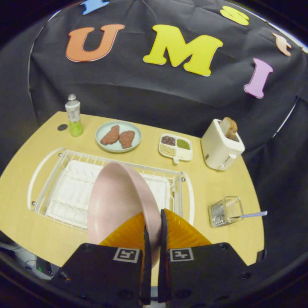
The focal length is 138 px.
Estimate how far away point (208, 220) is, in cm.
41.7
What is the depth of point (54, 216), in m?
0.292
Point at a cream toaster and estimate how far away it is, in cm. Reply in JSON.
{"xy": [222, 145], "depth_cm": 50.5}
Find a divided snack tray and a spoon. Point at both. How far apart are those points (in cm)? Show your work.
Divided snack tray: at (176, 147), depth ≈ 63.9 cm
Spoon: at (253, 214), depth ≈ 29.6 cm
Difference in the image plane ≈ 31.6 cm
Depth difference = 63.9 - 29.6 = 34.3 cm
Distance = sqrt(difference in the image plane^2 + depth difference^2) = sqrt(31.6^2 + 34.3^2) = 46.6 cm
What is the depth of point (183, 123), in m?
0.806
